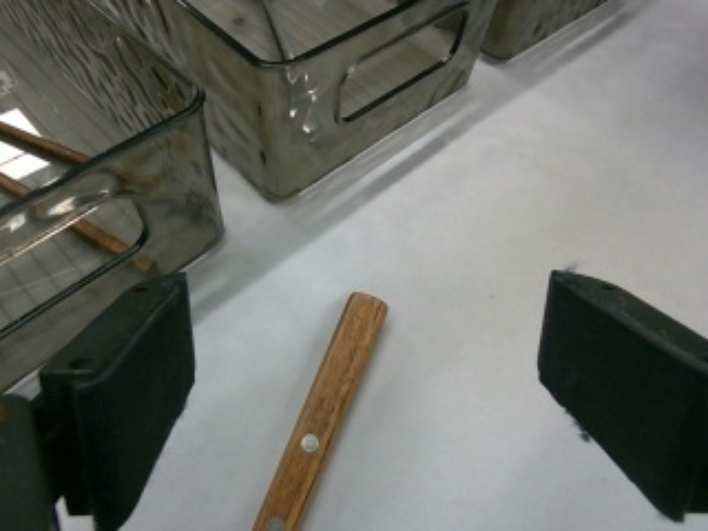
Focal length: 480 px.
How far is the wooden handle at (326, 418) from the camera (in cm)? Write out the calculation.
Real size ≈ 1.5 cm
Edges: (303, 409), (342, 425)
Size in pixels = √((342 - 303)² + (425 - 409)²) = 42 px
Depth = focal length × real size / size in pixels = 480 × 1.5 / 42 = 17.1 cm
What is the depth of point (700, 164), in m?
0.260
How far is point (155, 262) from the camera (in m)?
0.188
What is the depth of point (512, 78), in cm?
29.0
